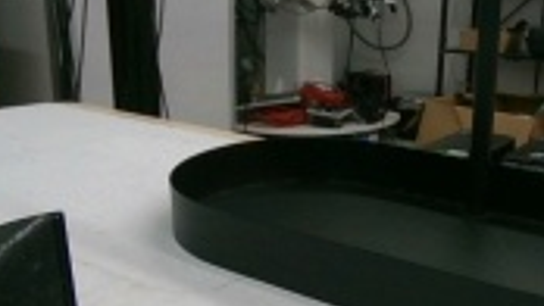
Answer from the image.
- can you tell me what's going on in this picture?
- a dark, round-ended tray sits on a white work surface, with a cluttered workshop area of shelves, cables and boxes behind it.
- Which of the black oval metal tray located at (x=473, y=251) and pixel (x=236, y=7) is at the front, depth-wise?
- The black oval metal tray located at (x=473, y=251) is closest.
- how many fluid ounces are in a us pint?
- there are 16 fluid ounces in a us pint.
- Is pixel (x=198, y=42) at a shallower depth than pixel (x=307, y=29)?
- Yes
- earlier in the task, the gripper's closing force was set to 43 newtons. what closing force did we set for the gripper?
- it was set to 43 newtons.
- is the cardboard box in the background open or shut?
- open
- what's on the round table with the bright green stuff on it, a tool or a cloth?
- the stuff on the round table in the back is red, not green, and i can't tell exactly what it is.
